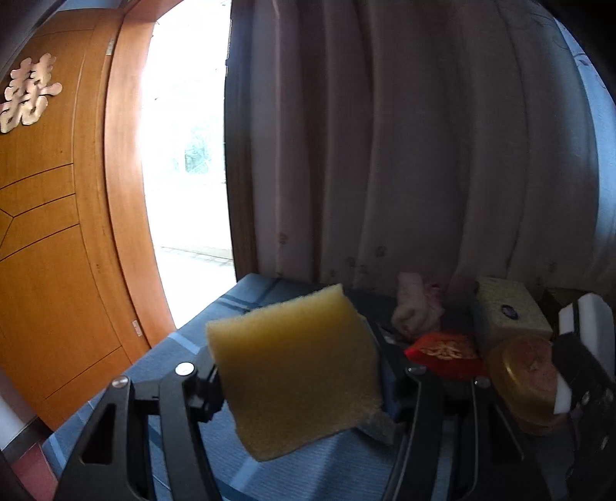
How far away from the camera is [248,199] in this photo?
1.318ft

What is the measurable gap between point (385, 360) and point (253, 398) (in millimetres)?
50

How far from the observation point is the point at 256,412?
0.218 feet

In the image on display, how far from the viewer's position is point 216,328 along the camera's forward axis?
0.082 metres

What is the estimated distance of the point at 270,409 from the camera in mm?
67

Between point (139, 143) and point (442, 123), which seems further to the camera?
point (139, 143)

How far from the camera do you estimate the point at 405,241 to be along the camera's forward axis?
0.289 meters

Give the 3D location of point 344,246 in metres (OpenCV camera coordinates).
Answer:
(0.058, -0.025, 0.321)

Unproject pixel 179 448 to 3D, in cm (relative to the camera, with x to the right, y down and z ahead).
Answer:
(-3.1, 4.6, 3.9)

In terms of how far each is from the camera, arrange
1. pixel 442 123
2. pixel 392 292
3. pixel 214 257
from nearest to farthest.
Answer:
pixel 442 123 → pixel 392 292 → pixel 214 257

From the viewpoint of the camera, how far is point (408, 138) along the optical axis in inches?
8.73

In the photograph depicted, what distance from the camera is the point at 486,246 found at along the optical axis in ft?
0.821

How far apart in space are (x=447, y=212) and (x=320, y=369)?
27.4 centimetres

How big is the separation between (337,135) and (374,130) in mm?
46

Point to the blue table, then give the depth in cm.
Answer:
[200, 335], 25.2 cm

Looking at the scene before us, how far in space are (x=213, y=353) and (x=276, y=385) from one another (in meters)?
0.026

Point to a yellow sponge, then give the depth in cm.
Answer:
[297, 369], 7.7 cm

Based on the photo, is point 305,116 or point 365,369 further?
point 305,116

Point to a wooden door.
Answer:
(46, 232)

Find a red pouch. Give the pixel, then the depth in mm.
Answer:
[442, 352], 135 mm

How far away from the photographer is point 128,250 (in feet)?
2.800

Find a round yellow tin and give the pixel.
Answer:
(528, 374)
